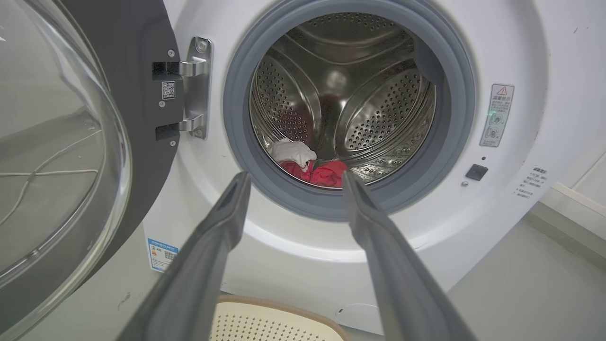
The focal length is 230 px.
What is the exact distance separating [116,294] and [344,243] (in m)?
0.515

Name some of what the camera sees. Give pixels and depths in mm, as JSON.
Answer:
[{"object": "grey gasket", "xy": [236, 118], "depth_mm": 341}]

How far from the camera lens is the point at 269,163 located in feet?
1.487

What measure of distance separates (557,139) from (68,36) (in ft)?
1.679

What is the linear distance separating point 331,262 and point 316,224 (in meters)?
0.081

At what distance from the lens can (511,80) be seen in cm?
26.9

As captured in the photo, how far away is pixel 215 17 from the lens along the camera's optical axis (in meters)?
0.281

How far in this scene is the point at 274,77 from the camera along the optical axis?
0.686m

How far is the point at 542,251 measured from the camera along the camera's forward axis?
3.500ft

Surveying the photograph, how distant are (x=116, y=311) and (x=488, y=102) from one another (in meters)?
0.759

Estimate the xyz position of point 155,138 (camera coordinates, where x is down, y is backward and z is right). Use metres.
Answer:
(-0.032, -0.281, -0.176)

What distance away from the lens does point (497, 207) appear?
33.4 cm

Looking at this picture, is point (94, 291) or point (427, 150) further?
point (94, 291)

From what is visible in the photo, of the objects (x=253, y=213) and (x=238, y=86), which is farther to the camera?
(x=253, y=213)

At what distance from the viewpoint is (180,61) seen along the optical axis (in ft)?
0.863

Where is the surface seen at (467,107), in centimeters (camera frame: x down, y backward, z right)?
(-7.3, -29.1, 21.0)

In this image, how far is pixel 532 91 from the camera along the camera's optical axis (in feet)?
0.870

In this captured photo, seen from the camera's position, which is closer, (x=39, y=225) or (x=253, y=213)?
(x=39, y=225)
